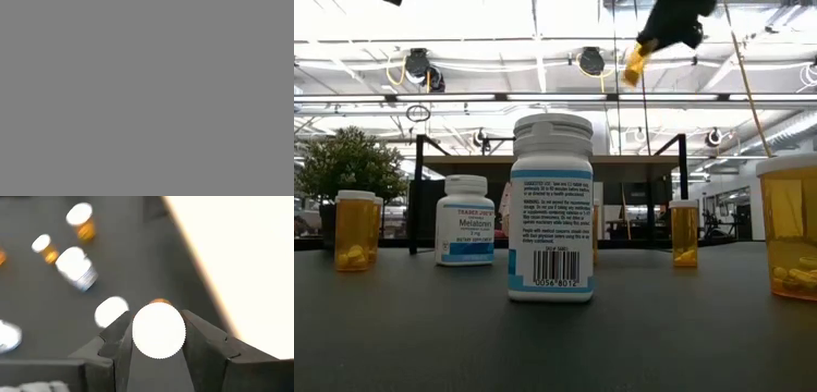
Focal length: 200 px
Let me know the depth of the tiny orange bottle at (158, 330). In mm, please. No need to be exact.
91
